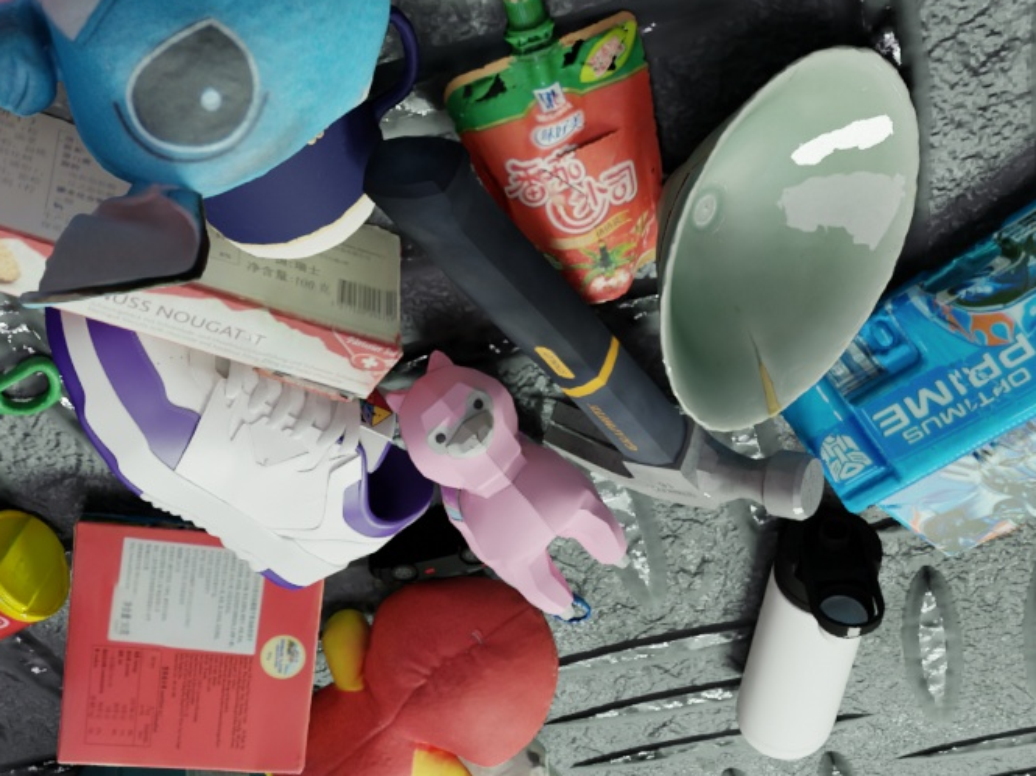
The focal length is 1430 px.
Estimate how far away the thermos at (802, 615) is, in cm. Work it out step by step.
Edge pixels: (841, 506), (779, 760)
Physical span across the line of sight ≈ 16.9 cm
Span in pixels = sqrt((841 - 779)^2 + (760 - 506)^2) = 261 px
Depth = focal length * physical span / span in pixels = 1430 * 16.9 / 261 = 92.6 cm
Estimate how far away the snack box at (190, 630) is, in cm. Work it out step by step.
Edge pixels: (65, 642), (318, 642)
Physical span across the line of sight ≈ 14.8 cm
Span in pixels = 318 - 65 = 253 px
Depth = focal length * physical span / span in pixels = 1430 * 14.8 / 253 = 83.7 cm
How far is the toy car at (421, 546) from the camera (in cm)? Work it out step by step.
Edge pixels: (381, 583), (459, 530)
Physical span across the line of sight ≈ 5.5 cm
Span in pixels = sqrt((459 - 381)^2 + (583 - 530)^2) = 94 px
Depth = focal length * physical span / span in pixels = 1430 * 5.5 / 94 = 83.7 cm
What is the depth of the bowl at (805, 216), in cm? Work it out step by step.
Edge pixels: (663, 360), (915, 108)
Physical span across the line of sight ≈ 15.8 cm
Span in pixels = sqrt((915 - 663)^2 + (360 - 108)^2) = 356 px
Depth = focal length * physical span / span in pixels = 1430 * 15.8 / 356 = 63.5 cm
